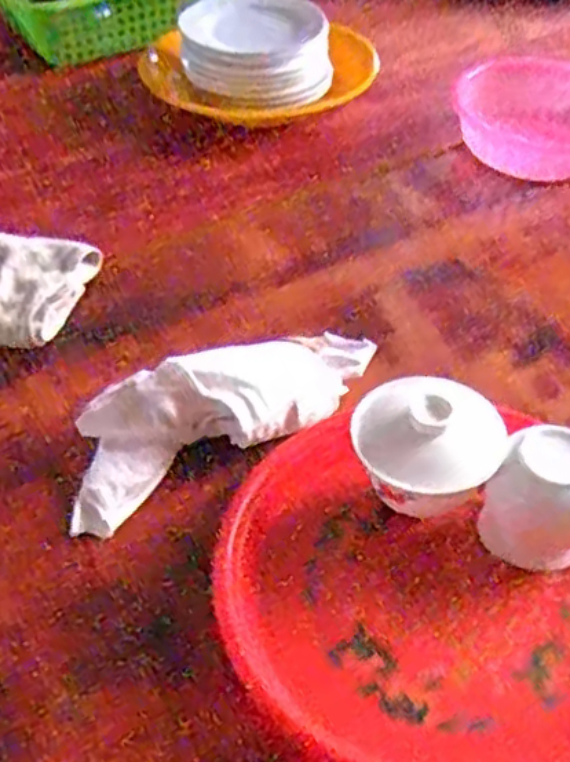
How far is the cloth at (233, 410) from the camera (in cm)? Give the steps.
Endpoints: (70, 514), (376, 346)
Real size ≈ 22.9 cm
Apparent size = √((376 − 70)² + (514 − 346)²) = 349 px
Focal length ≈ 820 px
Depth = focal length × real size / apparent size = 820 × 22.9 / 349 = 53.8 cm
